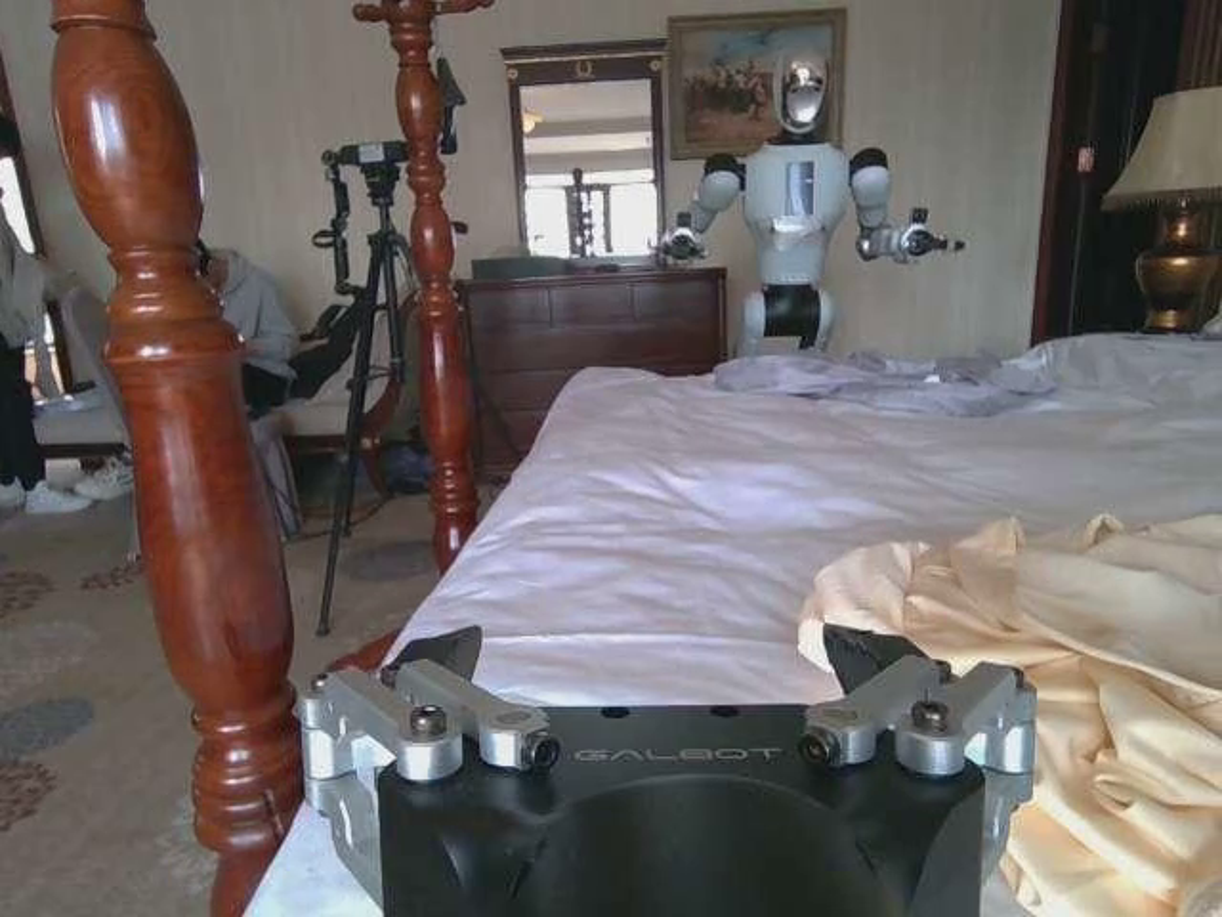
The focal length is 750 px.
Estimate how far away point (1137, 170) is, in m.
2.338
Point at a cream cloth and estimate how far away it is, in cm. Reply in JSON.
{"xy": [1104, 610], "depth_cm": 40.3}
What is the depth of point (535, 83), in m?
3.431
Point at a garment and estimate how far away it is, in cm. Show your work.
Location: (252, 306)
Edges: (229, 251), (282, 376)
Apparent span = √((282 - 229)² + (376 - 251)²) = 136 px
True span ≈ 53.5 cm
Depth = focal length × true span / apparent span = 750 × 53.5 / 136 = 295.0 cm
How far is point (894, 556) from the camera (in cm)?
48.6
